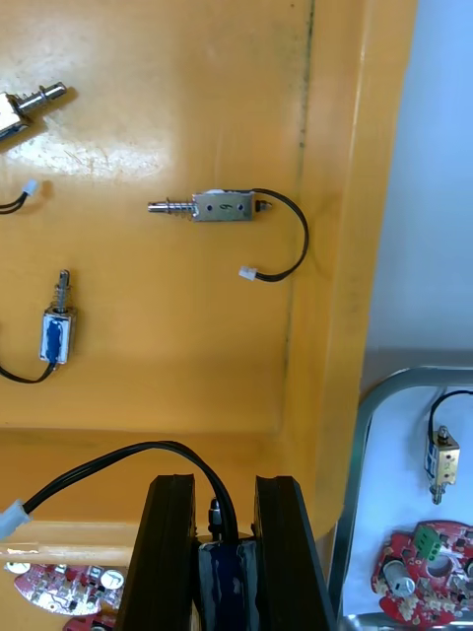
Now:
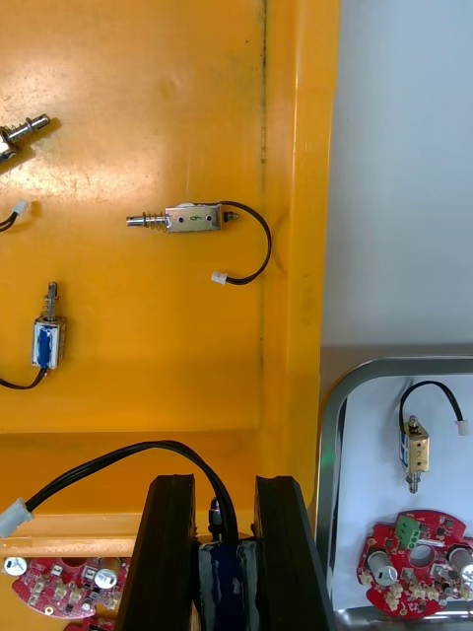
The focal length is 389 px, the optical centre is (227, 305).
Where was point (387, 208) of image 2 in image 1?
[434, 202]
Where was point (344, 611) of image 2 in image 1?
[354, 617]
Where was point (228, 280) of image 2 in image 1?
[257, 276]
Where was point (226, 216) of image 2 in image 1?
[258, 205]
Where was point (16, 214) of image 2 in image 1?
[26, 194]
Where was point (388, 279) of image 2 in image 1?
[428, 280]
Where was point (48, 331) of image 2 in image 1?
[58, 324]
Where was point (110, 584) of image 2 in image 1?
[117, 584]
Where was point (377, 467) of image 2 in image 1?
[400, 476]
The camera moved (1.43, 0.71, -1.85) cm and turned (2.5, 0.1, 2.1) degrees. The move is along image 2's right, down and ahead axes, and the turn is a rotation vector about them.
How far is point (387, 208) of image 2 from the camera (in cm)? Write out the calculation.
In image 1: (434, 202)
Lens distortion: small
Corrected for the turn = (434, 202) rotated by (-2.5, -0.1, -2.1) degrees = (427, 213)
Disparity in x = 427 - 387 = 40 px
Pixels from centre = 427 - 227 = 200 px
Depth = (focal length * move right - pixels from centre * move ahead) / disparity = (389 * 1.43 - 200 * (-1.85)) / 40 = (556.27 - (-370)) / 40 = 926.27 / 40 = 23.2 cm
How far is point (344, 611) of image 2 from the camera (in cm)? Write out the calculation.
In image 1: (354, 617)
Lens distortion: too large to triangulate
Estimated depth ≈ 31.0 cm
